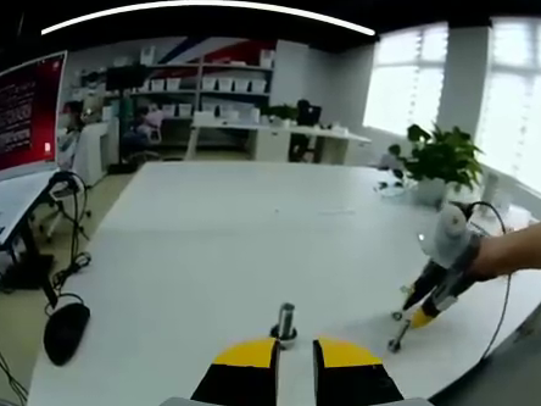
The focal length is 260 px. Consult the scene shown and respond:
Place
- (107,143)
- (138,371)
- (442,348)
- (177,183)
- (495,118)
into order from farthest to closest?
(107,143) > (495,118) > (177,183) > (442,348) > (138,371)

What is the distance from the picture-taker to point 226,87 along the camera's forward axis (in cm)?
519.8

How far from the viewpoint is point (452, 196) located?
97.8 centimetres

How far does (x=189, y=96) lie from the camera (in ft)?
16.589

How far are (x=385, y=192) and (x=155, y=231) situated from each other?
3.022ft

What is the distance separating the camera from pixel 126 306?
34.7 centimetres

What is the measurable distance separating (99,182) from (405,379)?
13.029 ft

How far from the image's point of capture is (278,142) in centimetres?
326.1

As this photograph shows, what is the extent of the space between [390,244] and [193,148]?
10.515ft

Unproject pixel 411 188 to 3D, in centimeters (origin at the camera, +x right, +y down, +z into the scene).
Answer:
(68.3, -8.3, 112.5)

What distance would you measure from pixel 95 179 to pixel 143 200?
308.0 cm

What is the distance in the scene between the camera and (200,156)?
4.346 metres

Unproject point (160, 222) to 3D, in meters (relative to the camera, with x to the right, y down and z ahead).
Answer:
(-0.283, 0.045, 0.616)

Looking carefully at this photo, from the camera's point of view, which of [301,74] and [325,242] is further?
[301,74]

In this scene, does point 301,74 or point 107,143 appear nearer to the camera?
point 107,143

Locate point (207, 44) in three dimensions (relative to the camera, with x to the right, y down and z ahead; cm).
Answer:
(-144.3, -352.4, 482.8)

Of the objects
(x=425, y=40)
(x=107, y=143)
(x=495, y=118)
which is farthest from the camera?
(x=107, y=143)

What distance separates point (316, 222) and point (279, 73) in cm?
563.7

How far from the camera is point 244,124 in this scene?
314.5 cm

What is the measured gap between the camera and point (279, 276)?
46.7cm

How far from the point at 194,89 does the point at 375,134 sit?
3.797m

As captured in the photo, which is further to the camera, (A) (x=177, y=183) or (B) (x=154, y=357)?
(A) (x=177, y=183)

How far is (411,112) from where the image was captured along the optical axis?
3275 mm
